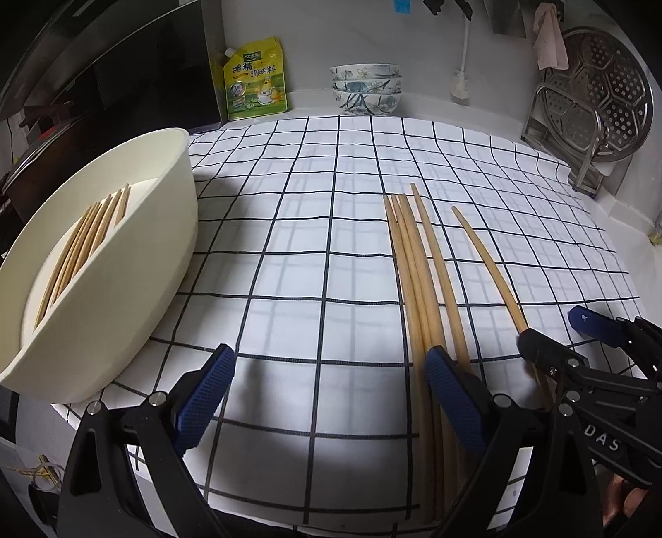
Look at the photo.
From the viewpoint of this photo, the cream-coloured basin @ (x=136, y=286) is ten centimetres away.
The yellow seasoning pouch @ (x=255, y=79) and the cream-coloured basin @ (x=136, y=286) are forty-eight centimetres apart.
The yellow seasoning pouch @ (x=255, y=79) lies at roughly thirty-seven centimetres from the camera.
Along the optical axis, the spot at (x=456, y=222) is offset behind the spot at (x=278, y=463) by eleven centimetres.
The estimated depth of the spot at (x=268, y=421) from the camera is eleven centimetres.
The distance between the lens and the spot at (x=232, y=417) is eleven centimetres.
